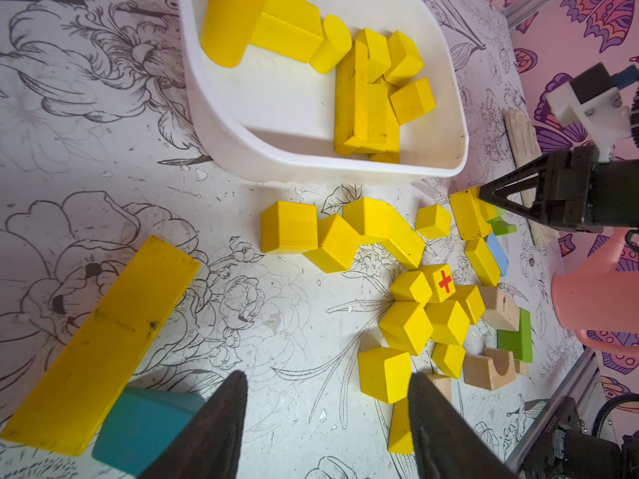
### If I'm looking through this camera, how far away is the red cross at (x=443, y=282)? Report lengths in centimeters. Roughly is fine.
Approx. 26 cm

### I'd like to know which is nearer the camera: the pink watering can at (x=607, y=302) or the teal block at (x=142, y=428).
The teal block

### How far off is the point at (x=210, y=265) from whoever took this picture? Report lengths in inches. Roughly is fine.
Approx. 7 in

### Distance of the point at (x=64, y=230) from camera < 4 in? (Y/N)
N

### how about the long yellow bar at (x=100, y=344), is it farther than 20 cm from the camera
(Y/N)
N

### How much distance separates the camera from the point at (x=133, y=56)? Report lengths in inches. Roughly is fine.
Approx. 7 in

